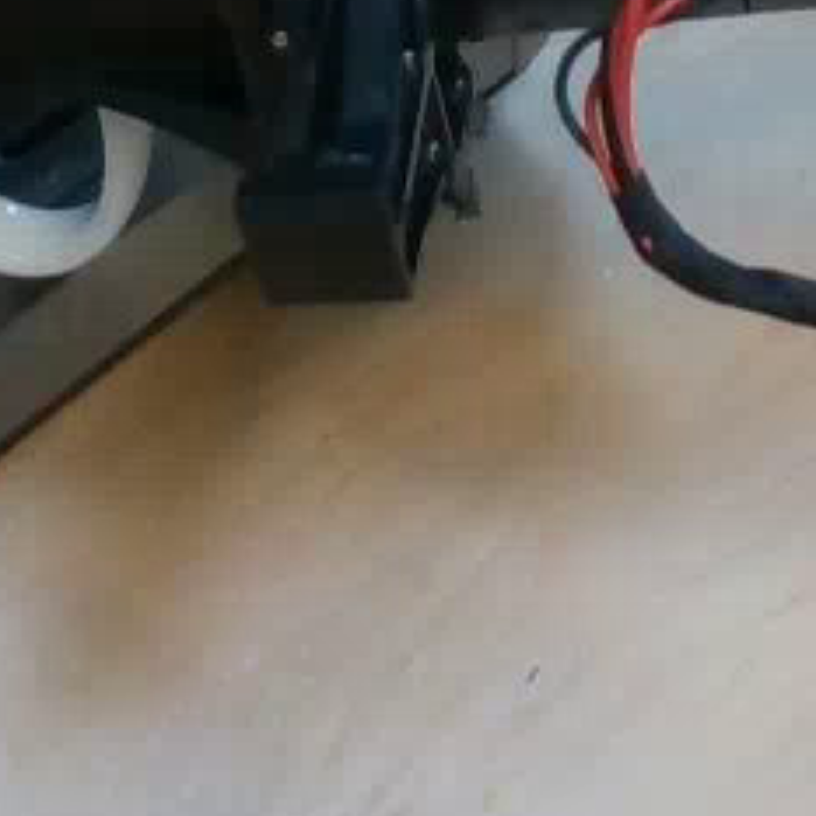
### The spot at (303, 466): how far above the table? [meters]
0.000

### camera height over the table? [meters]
0.368

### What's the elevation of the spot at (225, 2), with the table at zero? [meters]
0.167

